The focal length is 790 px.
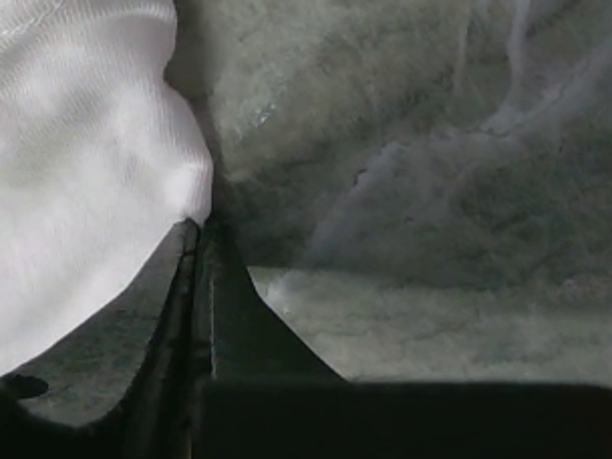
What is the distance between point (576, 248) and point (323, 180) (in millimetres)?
39

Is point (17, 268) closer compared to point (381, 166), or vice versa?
point (381, 166)

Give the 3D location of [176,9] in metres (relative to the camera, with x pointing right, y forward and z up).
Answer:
(-0.020, 0.120, 0.035)

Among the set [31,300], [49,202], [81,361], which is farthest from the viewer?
[31,300]

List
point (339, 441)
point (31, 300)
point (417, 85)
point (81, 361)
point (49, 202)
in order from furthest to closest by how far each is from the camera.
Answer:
1. point (31, 300)
2. point (49, 202)
3. point (417, 85)
4. point (81, 361)
5. point (339, 441)

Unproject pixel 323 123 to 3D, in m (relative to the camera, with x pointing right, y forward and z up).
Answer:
(0.003, 0.123, 0.016)

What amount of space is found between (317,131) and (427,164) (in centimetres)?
1.8

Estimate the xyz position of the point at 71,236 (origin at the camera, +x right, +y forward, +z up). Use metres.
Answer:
(-0.045, 0.150, -0.001)

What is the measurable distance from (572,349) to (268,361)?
2.56 inches

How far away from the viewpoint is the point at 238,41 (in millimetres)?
120

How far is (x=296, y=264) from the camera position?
0.146 m

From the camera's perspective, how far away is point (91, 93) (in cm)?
12.4

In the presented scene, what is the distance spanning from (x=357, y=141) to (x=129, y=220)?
0.047 meters

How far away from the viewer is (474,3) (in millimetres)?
101

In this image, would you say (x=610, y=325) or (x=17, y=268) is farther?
(x=17, y=268)

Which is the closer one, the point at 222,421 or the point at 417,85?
the point at 222,421

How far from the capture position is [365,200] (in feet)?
0.425

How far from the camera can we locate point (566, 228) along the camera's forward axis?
11.7 cm

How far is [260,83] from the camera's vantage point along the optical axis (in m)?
0.123

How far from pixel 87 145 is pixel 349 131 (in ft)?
0.151

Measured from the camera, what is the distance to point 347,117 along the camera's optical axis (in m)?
0.120

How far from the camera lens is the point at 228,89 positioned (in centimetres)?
12.6

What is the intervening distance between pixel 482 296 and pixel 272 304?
4.2cm
